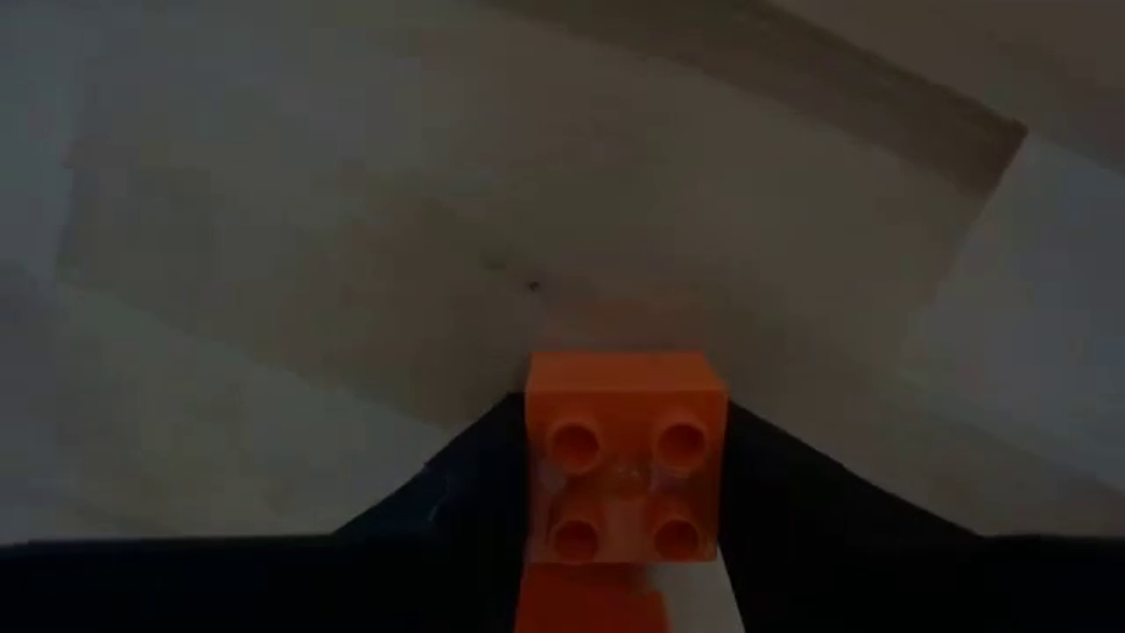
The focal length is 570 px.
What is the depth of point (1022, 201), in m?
0.101
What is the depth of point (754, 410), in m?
0.112
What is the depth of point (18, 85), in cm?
9.9
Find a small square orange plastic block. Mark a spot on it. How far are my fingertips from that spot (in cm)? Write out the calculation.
Where the fingertips would meet: pixel (624, 417), depth ≈ 10.9 cm
Small square orange plastic block: pixel (626, 410), depth ≈ 8.8 cm
Forward = object depth - fingertip depth = 8.8 - 10.9 = -2.1 cm
Right of the fingertips ≈ -0.2 cm
Down from the fingertips ≈ -0.5 cm
Distance = √(forward² + right² + down²) = √((-2.1)² + (-0.2)² + (-0.5)²) = 2.2 cm
